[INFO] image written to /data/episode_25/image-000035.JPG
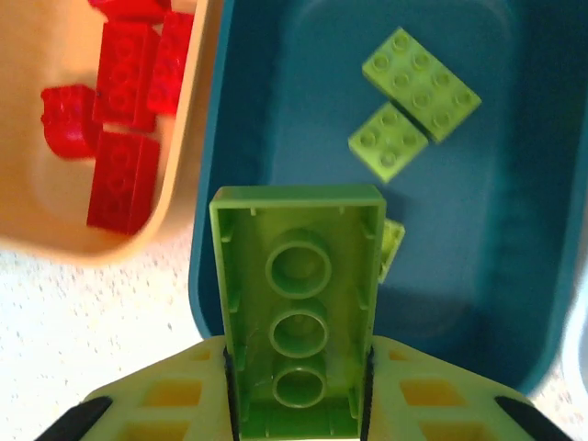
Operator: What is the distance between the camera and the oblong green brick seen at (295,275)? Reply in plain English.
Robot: It's 3.2 inches away.
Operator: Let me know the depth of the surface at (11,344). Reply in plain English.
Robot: It's 10.8 inches away.
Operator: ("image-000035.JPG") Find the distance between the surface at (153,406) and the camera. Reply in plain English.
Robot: Approximately 2.5 inches.
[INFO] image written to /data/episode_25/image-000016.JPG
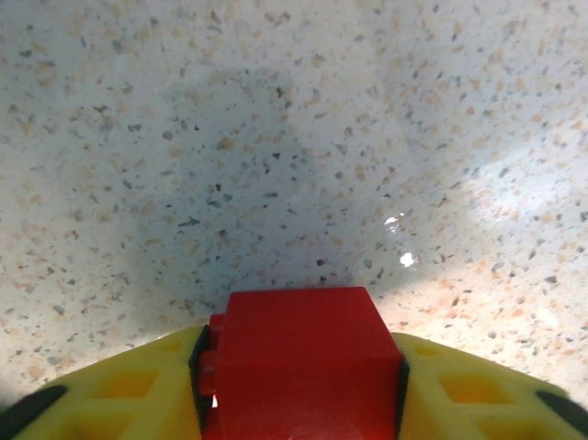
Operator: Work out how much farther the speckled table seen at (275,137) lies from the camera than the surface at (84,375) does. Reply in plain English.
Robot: 1.0 inches.
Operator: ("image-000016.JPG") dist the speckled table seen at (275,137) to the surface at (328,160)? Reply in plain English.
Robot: Approximately 0.6 inches.
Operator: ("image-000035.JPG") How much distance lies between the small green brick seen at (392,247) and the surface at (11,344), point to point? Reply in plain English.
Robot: 11.6 inches or so.
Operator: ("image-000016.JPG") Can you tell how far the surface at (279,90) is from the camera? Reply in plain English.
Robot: I'd estimate 3.5 inches.
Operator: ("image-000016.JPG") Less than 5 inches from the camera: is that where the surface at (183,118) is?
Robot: yes
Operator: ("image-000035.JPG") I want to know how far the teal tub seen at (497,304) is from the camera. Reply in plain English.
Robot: 7.4 inches or so.
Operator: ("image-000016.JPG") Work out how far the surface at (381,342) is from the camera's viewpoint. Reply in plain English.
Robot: Its depth is about 3.1 inches.
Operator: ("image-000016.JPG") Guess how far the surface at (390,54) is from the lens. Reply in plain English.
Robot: 3.6 inches from the camera.
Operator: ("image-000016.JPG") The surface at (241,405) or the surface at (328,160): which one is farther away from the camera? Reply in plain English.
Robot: the surface at (328,160)
